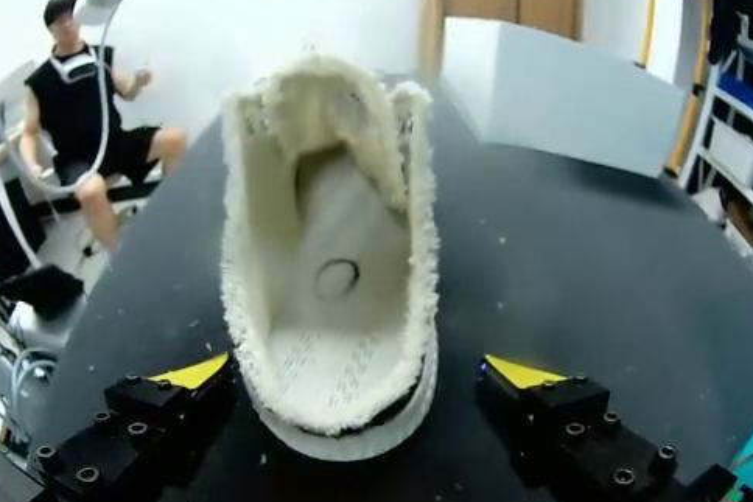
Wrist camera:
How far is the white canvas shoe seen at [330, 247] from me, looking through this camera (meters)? 0.184m.
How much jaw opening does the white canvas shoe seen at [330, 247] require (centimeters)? 7.6cm.
